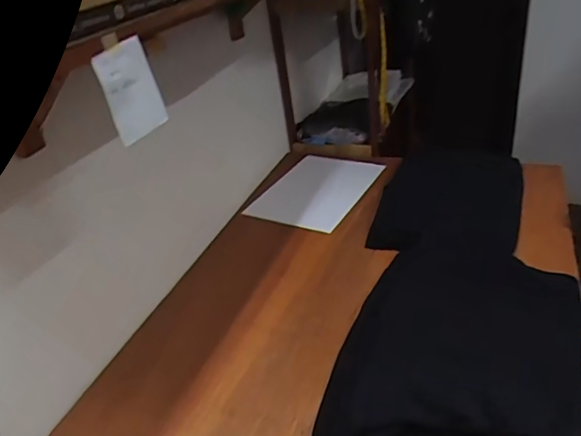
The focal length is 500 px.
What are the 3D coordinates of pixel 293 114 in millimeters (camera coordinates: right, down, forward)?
(13, -401, 1914)

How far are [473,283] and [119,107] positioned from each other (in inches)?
29.56

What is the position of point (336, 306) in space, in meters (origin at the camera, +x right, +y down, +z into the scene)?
(0.103, 0.196, 1.106)

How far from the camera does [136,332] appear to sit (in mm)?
1109

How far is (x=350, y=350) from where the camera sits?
92.9 centimetres

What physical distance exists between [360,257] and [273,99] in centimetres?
76.7

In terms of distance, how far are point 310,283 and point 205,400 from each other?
1.149 ft

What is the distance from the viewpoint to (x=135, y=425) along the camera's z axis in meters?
0.89

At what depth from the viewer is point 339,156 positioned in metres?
1.70

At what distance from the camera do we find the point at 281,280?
110.9cm

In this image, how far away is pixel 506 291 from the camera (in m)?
0.95

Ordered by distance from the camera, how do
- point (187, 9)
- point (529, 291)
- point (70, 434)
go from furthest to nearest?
point (529, 291) > point (70, 434) > point (187, 9)

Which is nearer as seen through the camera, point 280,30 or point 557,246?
point 557,246

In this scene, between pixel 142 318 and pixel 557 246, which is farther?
pixel 557 246

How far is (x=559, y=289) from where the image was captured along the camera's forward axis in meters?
0.96

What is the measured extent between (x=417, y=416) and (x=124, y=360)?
0.61 metres

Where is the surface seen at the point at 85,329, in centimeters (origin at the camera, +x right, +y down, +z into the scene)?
(-42.6, 23.2, 103.0)

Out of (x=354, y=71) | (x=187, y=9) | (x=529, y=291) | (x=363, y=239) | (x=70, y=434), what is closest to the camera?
(x=187, y=9)

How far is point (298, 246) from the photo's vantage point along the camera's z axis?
1.21 metres

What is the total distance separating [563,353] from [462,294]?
0.20 m

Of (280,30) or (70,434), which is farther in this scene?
(280,30)

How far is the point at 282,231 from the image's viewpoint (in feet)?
4.29

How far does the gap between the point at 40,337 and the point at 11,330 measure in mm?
55
